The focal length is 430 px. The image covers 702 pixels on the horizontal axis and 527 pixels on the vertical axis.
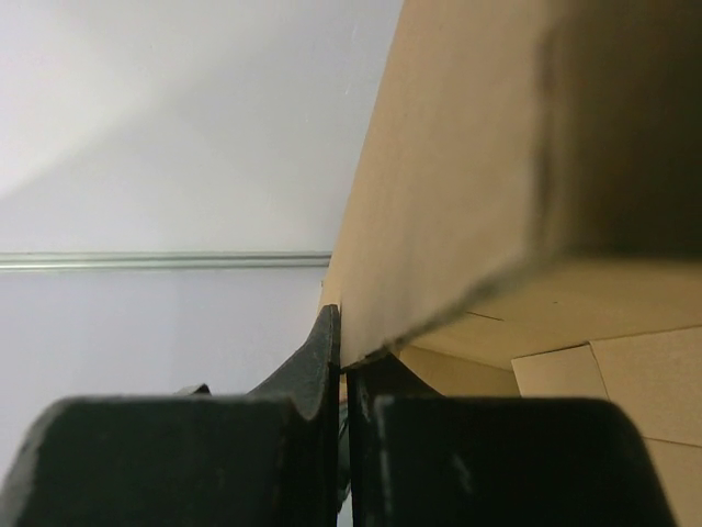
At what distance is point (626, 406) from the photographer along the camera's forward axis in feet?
0.81

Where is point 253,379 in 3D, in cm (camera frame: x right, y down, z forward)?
(-19.2, 23.1, 86.2)

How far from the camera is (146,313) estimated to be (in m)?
0.88

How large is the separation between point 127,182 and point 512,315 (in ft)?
2.23

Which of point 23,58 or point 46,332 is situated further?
point 46,332

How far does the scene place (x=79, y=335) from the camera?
2.746ft

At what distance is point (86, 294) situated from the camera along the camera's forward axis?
0.87 m

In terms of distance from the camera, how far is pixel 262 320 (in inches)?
36.28

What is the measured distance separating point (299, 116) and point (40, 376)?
681 mm

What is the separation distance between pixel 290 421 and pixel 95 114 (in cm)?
67.9

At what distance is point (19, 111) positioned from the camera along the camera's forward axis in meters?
0.56

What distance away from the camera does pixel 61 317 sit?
0.84 m

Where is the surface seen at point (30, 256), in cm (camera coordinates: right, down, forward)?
(-65.8, -1.6, 87.4)

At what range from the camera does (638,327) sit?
23.3 centimetres

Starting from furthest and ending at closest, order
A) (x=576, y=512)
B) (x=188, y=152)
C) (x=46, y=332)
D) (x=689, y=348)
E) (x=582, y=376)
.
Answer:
1. (x=46, y=332)
2. (x=188, y=152)
3. (x=582, y=376)
4. (x=689, y=348)
5. (x=576, y=512)

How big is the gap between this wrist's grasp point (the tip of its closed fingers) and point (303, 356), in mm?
50

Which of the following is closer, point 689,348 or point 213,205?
point 689,348

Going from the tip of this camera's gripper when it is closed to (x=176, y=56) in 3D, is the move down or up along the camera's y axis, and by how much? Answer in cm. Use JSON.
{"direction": "up", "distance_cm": 27.0}

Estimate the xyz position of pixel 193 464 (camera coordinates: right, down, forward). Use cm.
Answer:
(-1.1, 1.5, 3.1)

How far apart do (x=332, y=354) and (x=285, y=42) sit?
0.51 m

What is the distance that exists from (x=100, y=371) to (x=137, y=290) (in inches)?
6.91

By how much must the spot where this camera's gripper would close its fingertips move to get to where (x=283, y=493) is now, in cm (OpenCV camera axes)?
(-0.3, 0.1, -11.3)

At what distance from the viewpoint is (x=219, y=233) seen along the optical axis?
0.88 meters

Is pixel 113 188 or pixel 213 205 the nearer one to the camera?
pixel 113 188

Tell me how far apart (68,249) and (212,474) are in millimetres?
1025

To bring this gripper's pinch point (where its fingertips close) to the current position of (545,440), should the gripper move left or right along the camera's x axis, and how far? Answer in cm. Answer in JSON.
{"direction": "right", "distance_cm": 1.7}

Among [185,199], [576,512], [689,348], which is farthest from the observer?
[185,199]
